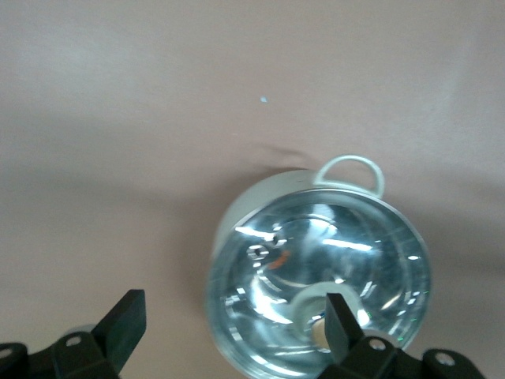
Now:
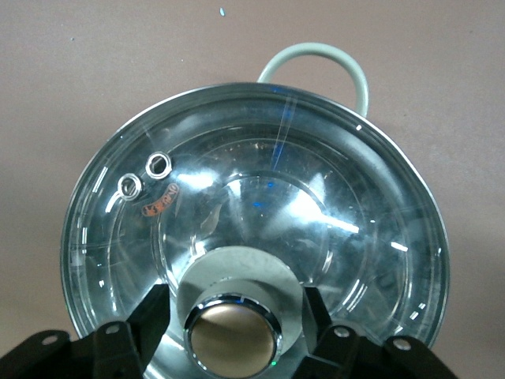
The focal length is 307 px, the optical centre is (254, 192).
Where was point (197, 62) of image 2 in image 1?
[246, 136]
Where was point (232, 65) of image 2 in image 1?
[272, 137]
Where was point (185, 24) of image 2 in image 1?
[235, 108]
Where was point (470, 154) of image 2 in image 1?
[435, 188]
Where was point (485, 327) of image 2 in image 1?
[449, 300]
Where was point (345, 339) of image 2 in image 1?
on the gripper
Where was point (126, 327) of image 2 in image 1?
on the gripper
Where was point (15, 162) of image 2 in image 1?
[103, 217]
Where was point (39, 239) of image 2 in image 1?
[125, 274]
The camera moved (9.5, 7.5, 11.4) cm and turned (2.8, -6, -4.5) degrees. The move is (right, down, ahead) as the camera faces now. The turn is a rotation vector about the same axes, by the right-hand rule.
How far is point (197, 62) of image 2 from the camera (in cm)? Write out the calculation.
Same point in image 1: (246, 136)
Lens distortion: small
Corrected for the turn = (246, 136) rotated by (-2.8, 6, 4.5) degrees = (282, 152)
Disparity in y = 152 - 62 = 90 px
Pixels from centre = 152 - 192 = -40 px
Depth = (focal length * move down - pixels from centre * move ahead) / disparity = (307 * 7.5 - (-40) * 11.4) / 90 = (2302.5 - (-456)) / 90 = 2758.5 / 90 = 30.6 cm
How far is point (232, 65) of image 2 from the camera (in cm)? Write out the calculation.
Same point in image 1: (272, 137)
Lens distortion: small
Corrected for the turn = (272, 137) rotated by (-2.8, 6, 4.5) degrees = (308, 155)
Disparity in y = 155 - 65 = 90 px
Pixels from centre = 155 - 192 = -37 px
Depth = (focal length * move down - pixels from centre * move ahead) / disparity = (307 * 7.5 - (-37) * 11.4) / 90 = (2302.5 - (-421.8)) / 90 = 2724.3 / 90 = 30.3 cm
